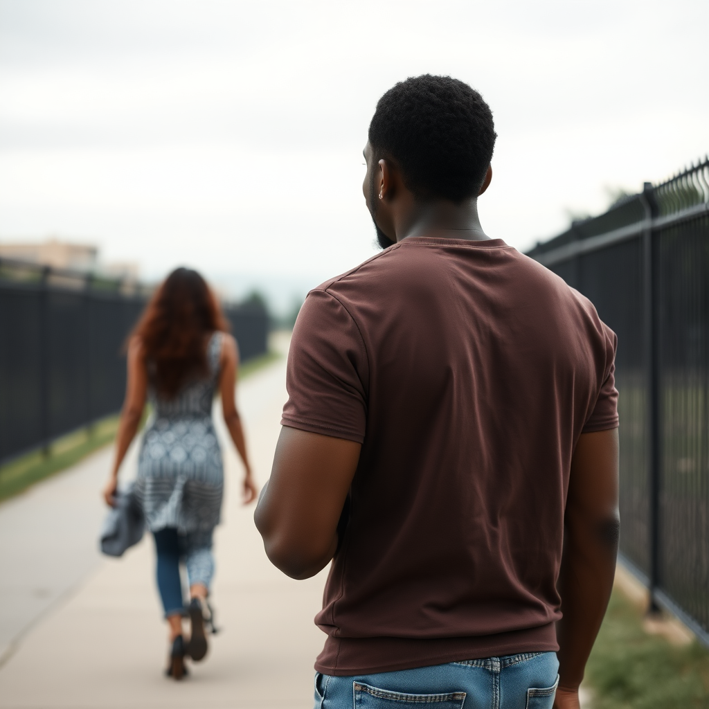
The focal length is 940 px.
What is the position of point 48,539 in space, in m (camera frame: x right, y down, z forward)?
(-2.42, 1.46, 7.45)

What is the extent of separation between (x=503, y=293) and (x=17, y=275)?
33.6ft

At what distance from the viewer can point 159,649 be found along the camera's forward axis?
16.5 ft

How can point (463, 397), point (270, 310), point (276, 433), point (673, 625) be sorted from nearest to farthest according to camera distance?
1. point (463, 397)
2. point (673, 625)
3. point (276, 433)
4. point (270, 310)

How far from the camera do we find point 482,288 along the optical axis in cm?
154

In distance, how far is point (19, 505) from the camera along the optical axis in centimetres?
867

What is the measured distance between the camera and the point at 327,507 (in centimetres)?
146

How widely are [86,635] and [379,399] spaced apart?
170 inches

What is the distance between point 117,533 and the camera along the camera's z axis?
181 inches

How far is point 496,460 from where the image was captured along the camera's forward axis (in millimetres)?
1539

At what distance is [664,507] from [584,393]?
3857 mm

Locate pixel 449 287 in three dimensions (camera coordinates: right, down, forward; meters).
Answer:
(0.15, -0.11, 1.50)

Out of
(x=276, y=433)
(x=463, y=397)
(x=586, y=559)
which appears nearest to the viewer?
(x=463, y=397)

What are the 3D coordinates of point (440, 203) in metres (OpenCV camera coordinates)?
(0.15, -0.26, 1.65)

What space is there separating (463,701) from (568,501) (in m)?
0.46

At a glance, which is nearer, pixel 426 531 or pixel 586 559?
pixel 426 531

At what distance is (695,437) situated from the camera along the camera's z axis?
4.61 m

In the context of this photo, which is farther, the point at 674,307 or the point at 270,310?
the point at 270,310

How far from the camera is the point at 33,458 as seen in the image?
11.2m

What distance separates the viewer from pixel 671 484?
5043 millimetres

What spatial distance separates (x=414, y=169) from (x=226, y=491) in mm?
8238

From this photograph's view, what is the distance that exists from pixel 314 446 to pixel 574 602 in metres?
0.73

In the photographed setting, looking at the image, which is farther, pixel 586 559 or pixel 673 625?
pixel 673 625
